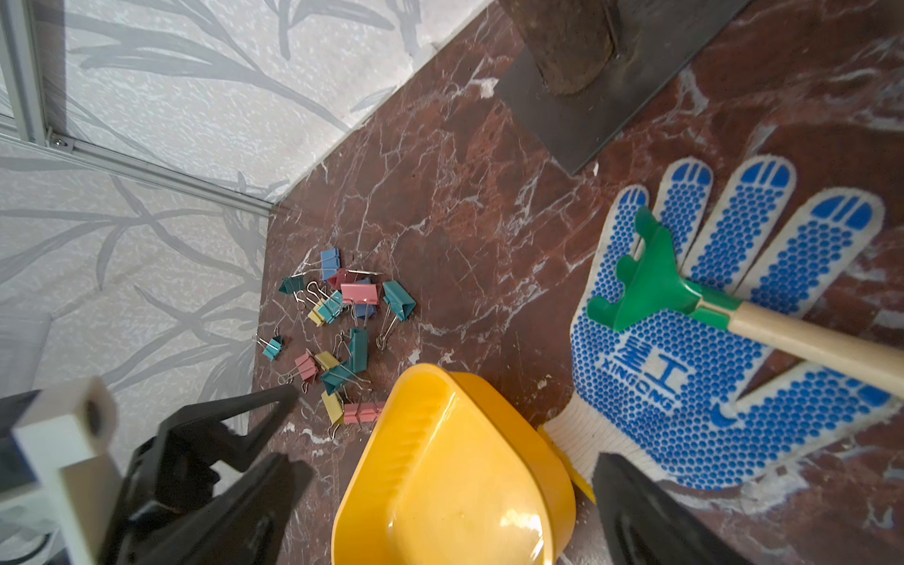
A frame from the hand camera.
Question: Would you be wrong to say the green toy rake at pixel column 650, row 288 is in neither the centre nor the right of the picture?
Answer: Yes.

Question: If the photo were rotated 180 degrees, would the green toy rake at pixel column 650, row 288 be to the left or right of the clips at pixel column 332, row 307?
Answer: Left.

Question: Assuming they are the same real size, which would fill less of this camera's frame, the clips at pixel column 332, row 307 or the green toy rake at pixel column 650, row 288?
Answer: The clips.

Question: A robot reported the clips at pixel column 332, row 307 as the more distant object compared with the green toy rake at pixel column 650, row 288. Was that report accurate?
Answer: Yes.

